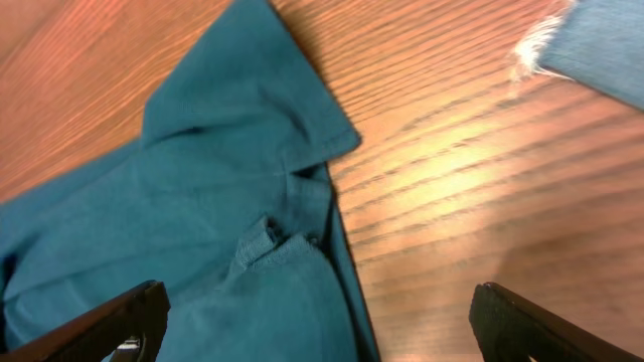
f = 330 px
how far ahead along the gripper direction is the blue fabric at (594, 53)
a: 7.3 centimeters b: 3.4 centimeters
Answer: a: 7.3 centimeters
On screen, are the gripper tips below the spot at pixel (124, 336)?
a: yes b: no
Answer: b: no
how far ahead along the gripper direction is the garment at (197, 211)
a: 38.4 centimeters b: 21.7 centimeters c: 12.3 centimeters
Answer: c: 12.3 centimeters
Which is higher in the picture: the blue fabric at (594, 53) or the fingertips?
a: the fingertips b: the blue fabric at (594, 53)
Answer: b: the blue fabric at (594, 53)
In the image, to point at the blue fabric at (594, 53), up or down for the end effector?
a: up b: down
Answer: a: up
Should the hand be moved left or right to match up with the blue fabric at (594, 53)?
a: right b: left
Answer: a: right
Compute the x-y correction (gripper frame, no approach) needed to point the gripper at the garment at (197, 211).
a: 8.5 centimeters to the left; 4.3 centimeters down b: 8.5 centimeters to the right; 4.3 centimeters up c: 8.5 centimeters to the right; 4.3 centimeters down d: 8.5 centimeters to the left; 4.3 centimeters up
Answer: a: 8.5 centimeters to the left; 4.3 centimeters down
